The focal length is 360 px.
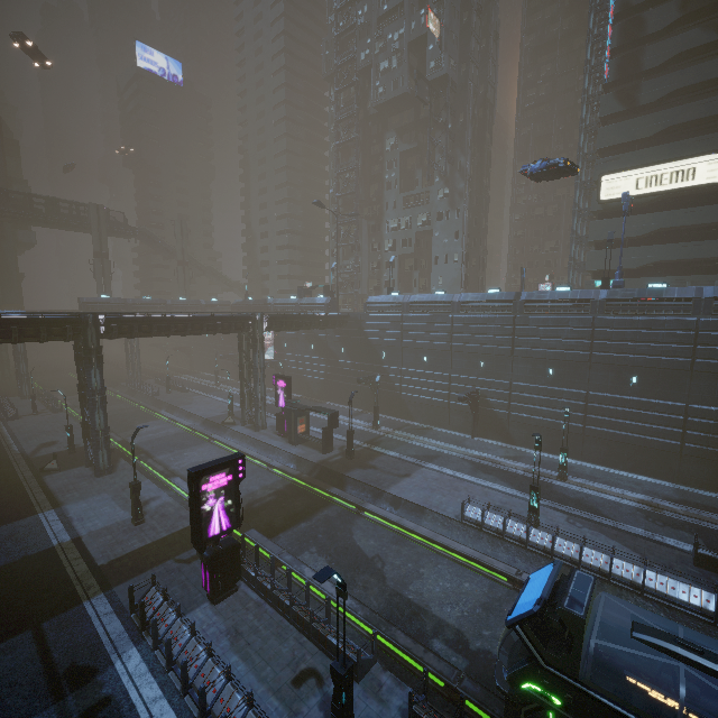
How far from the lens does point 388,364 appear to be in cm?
4184

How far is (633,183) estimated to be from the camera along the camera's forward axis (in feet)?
113

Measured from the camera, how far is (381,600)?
16734 millimetres

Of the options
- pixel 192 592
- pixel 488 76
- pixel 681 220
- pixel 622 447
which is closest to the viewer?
pixel 192 592

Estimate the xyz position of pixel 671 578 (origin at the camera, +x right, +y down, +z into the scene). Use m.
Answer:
(13.72, 9.63, 15.77)

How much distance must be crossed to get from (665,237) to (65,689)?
50.7 metres

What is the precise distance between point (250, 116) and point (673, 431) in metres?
88.9

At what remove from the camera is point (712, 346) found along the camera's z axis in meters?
24.1

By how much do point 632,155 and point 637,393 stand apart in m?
24.1

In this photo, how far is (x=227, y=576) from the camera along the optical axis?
1535cm

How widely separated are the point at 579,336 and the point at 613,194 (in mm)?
17615

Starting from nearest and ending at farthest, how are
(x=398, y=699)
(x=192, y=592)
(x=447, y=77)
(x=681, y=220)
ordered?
1. (x=398, y=699)
2. (x=192, y=592)
3. (x=681, y=220)
4. (x=447, y=77)

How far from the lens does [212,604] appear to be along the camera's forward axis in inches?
596

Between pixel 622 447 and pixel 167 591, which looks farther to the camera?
pixel 622 447

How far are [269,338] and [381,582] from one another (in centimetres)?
4383

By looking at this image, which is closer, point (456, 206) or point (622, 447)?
point (622, 447)

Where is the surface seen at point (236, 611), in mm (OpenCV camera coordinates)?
(-5050, 10400, 14758)

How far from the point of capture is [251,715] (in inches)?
408

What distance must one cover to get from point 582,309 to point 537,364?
5620 mm

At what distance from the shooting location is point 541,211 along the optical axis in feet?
208

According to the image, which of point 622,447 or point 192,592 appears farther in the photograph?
point 622,447

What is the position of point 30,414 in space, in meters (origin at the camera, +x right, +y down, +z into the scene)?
(-38.59, 6.53, 42.22)

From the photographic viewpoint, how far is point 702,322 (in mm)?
24203
